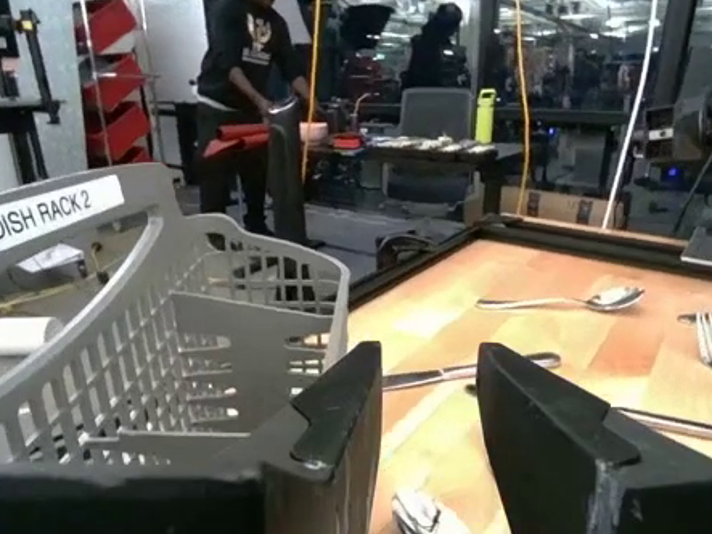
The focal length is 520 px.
**Question:** Where along the depth axis is the spot at pixel <220, 308>, counting from the camera?
**Answer:** 29.4 cm

**Question:** does the spot at pixel <540, 171> sit further than 290 cm away from the lens
**Answer:** Yes

**Question:** what depth is the spot at pixel <77, 24> at
**Answer:** 350.5 cm

**Question:** Estimate the true distance between the spot at pixel <77, 24> and the spot at pixel <590, 150>.
**Answer:** 353.8 cm

**Question:** If I drew a straight line from the spot at pixel <540, 171> to the spot at pixel <220, 308>, how long would it be?
**Answer:** 370.8 cm

**Question:** At what distance from the camera does the spot at pixel <590, 150> appear?
**Answer:** 351.2 cm

